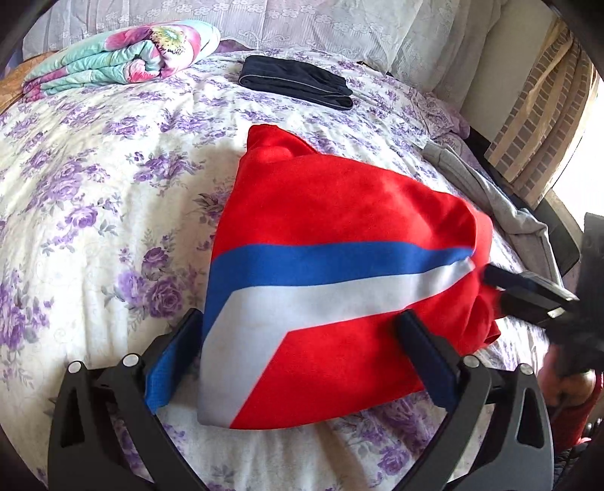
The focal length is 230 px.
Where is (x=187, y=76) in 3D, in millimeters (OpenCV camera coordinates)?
(-210, -320, 305)

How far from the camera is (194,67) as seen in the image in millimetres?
379

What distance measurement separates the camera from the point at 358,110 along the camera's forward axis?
52.6 cm

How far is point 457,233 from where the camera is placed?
148mm

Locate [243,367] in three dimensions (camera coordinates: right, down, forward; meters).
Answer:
(-0.019, 0.041, 0.071)

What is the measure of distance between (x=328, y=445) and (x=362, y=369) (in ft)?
0.128

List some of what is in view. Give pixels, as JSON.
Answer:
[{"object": "bed", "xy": [94, 226]}]

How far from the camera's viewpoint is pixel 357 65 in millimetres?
553

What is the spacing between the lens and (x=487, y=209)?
377 millimetres

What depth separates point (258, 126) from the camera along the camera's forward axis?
6.81 inches

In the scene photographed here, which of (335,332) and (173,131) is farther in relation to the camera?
(173,131)

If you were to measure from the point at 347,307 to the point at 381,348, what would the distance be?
2.5 cm

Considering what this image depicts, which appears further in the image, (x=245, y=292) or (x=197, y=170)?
(x=197, y=170)

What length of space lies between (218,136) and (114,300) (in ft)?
0.605

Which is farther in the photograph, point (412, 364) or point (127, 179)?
point (127, 179)

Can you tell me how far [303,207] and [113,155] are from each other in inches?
6.13

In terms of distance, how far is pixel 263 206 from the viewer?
112 mm

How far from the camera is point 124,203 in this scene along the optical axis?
0.374 ft
